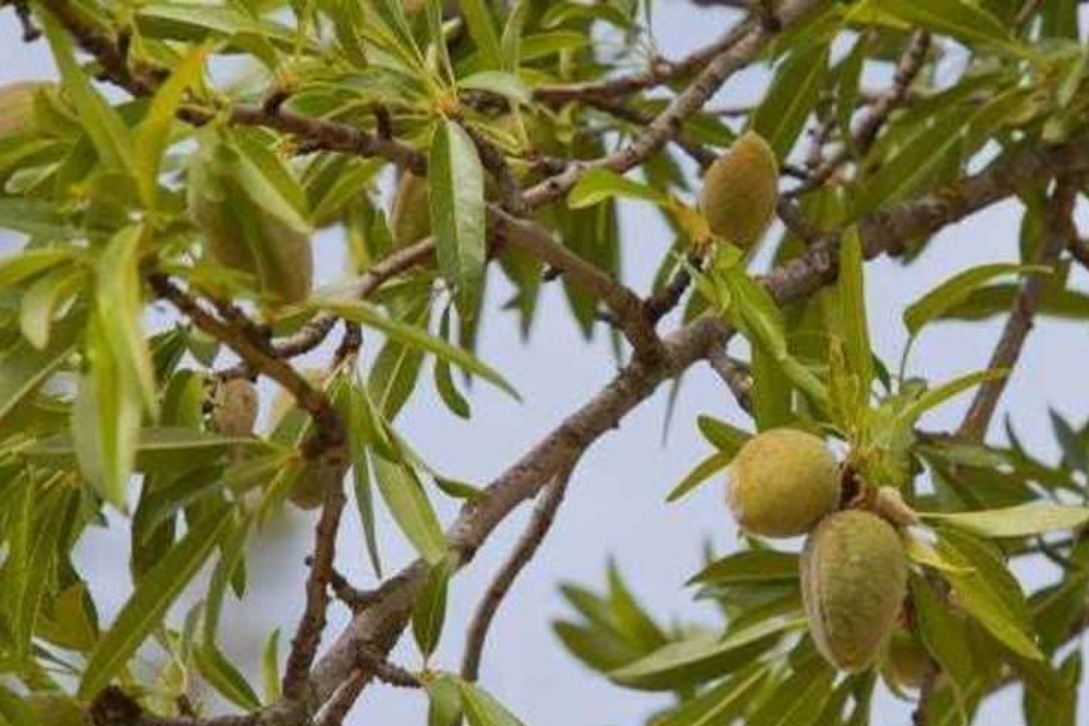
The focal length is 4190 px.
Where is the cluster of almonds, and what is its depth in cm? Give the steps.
Position in the image: (831, 551)
Edges: (758, 435), (912, 685)
Span in the image = √((912 − 758)² + (685 − 435)²) = 294 px
Real span ≈ 6.3 cm
Depth = focal length × real span / span in the image = 4190 × 6.3 / 294 = 89.8 cm
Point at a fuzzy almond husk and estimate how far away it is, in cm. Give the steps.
Position in the image: (852, 585)
Edges: (847, 671), (857, 511)
Span in the image = √((857 − 847)² + (671 − 511)²) = 160 px
Real span ≈ 3.4 cm
Depth = focal length × real span / span in the image = 4190 × 3.4 / 160 = 89.0 cm
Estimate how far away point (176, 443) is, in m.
0.891
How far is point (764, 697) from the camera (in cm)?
108.3
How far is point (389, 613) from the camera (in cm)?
94.9
